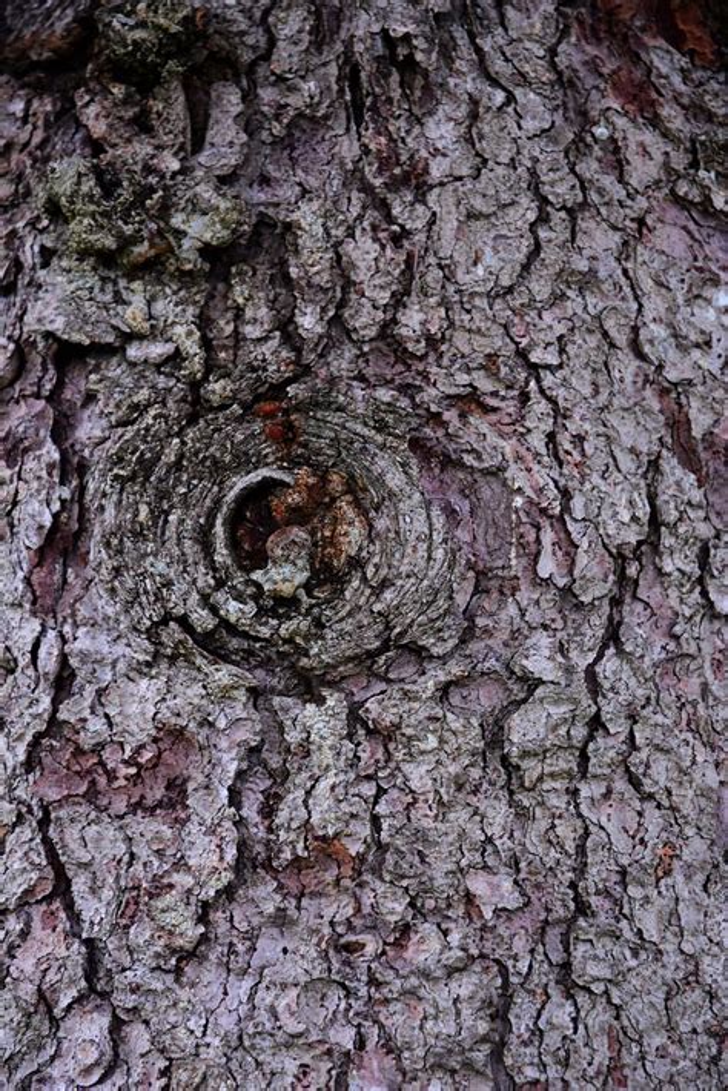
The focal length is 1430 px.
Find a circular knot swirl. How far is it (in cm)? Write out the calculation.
Location: (280, 533)
Opposite edges: (99, 497), (452, 570)
Size in the image = √((452 - 99)² + (570 - 497)²) = 360 px
Real size ≈ 12.0 cm
Depth = focal length · real size / size in the image = 1430 · 12.0 / 360 = 47.7 cm
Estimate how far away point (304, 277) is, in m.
0.48
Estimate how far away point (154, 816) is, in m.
0.47
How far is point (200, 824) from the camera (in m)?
0.47
